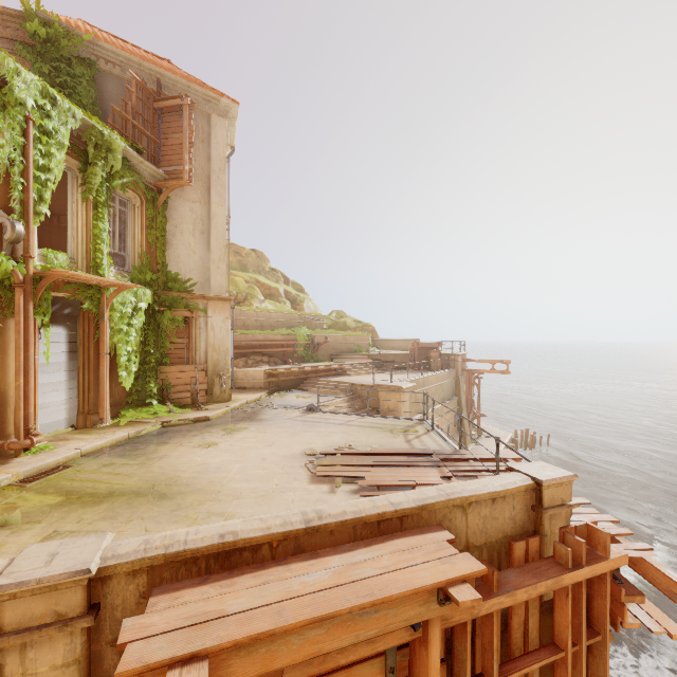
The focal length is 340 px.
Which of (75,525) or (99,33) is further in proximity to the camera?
(99,33)

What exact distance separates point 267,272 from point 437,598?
35093mm

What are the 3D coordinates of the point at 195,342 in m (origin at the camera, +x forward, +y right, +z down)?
(14.12, -5.98, 0.15)

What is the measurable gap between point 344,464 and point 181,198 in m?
12.4

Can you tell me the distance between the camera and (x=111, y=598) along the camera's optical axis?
2.70 metres

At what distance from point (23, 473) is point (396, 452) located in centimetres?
804

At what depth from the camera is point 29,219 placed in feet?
26.6

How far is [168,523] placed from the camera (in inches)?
210

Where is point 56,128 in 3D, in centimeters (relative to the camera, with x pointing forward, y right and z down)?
(878, -731, -545)

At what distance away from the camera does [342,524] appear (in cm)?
334

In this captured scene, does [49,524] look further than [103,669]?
Yes

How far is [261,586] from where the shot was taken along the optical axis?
271cm

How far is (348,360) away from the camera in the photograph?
2419cm

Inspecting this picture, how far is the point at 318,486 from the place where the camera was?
22.0 feet

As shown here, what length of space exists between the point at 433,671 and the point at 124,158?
14.6m

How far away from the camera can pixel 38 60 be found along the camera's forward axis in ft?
35.2

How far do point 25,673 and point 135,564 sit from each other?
90 cm

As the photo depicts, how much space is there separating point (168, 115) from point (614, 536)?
1756cm

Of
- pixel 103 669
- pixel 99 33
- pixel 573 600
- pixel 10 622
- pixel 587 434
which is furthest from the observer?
pixel 587 434

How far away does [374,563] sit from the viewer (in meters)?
2.99

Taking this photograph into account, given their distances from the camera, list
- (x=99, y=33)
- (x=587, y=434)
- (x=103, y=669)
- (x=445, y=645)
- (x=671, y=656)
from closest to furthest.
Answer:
(x=103, y=669) < (x=445, y=645) < (x=671, y=656) < (x=99, y=33) < (x=587, y=434)

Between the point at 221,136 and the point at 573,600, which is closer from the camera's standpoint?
the point at 573,600

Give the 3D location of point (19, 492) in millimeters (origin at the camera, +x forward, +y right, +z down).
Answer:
(6355, -5988, 2890)
